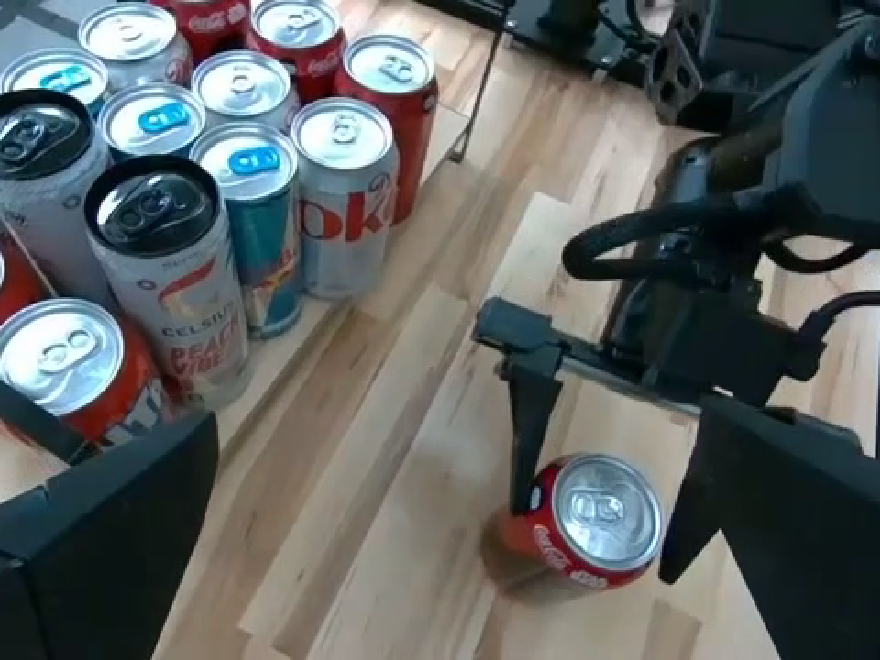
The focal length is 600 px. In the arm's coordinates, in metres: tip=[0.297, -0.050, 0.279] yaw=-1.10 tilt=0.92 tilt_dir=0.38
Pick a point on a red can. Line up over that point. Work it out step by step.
Red can: pixel (297, 35)
Where the gripper would land: (348, 625)
Gap right in the picture ~ -0.050 m
Gap up in the picture ~ 0.299 m
Picture right, in the arm's axes = (cos(yaw), sin(yaw)) = (cos(-1.10), sin(-1.10)) = (0.454, -0.891)
Picture up, in the arm's axes = (-sin(yaw), cos(yaw)) = (0.891, 0.454)
Move = gap right * picture right + gap up * picture up = -0.050 * (0.454, -0.891) + 0.299 * (0.891, 0.454) = (0.244, 0.180) m
New position = tip + move = (0.297, -0.050) + (0.244, 0.180) = (0.541, 0.130) m
Length of the move = sqrt(0.244**2 + 0.180**2) = 0.303 m
Lined up before moving (within 0.02 m)? 0.303 >= 0.02, so no
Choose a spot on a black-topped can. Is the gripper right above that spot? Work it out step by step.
Black-topped can: pixel (154, 213)
Where the gripper would land: (348, 625)
Gap right in the picture ~ -0.094 m
Gap up in the picture ~ 0.129 m
Picture right, in the arm's axes = (cos(yaw), sin(yaw)) = (cos(-1.10), sin(-1.10)) = (0.454, -0.891)
Picture up, in the arm's axes = (-sin(yaw), cos(yaw)) = (0.891, 0.454)
Move = gap right * picture right + gap up * picture up = -0.094 * (0.454, -0.891) + 0.129 * (0.891, 0.454) = (0.072, 0.142) m
New position = tip + move = (0.297, -0.050) + (0.072, 0.142) = (0.369, 0.092) m
Length of the move = sqrt(0.072**2 + 0.142**2) = 0.159 m
Lined up (within 0.02 m)? 0.159 >= 0.02, so no
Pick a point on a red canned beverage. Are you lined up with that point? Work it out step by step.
Red canned beverage: pixel (65, 354)
Where the gripper would land: (348, 625)
Gap right in the picture ~ -0.128 m
Gap up in the picture ~ 0.080 m
Picture right, in the arm's axes = (cos(yaw), sin(yaw)) = (cos(-1.10), sin(-1.10)) = (0.454, -0.891)
Picture up, in the arm's axes = (-sin(yaw), cos(yaw)) = (0.891, 0.454)
Move = gap right * picture right + gap up * picture up = -0.128 * (0.454, -0.891) + 0.080 * (0.891, 0.454) = (0.013, 0.150) m
New position = tip + move = (0.297, -0.050) + (0.013, 0.150) = (0.310, 0.100) m
Length of the move = sqrt(0.013**2 + 0.150**2) = 0.151 m
Lined up (within 0.02 m)? 0.151 >= 0.02, so no
